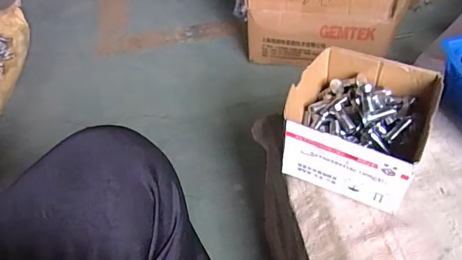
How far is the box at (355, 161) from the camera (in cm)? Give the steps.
Opposite edges: (378, 56), (335, 192)
Physical size ≈ 15.8 cm
Size in pixels = sqrt((378 - 335)^2 + (192 - 56)^2) = 143 px
Focal length ≈ 420 px
Depth = focal length * physical size / size in pixels = 420 * 15.8 / 143 = 46.4 cm
